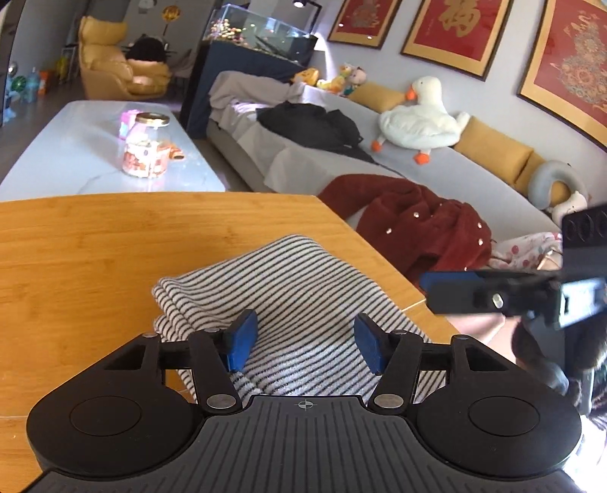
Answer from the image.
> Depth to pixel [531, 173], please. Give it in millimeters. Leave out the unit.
1022
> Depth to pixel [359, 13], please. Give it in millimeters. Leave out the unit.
1785
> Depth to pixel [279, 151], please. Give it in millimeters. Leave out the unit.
1291
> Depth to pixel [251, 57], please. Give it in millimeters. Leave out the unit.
1974
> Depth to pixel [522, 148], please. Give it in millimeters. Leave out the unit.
1069
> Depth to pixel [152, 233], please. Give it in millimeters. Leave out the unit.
267
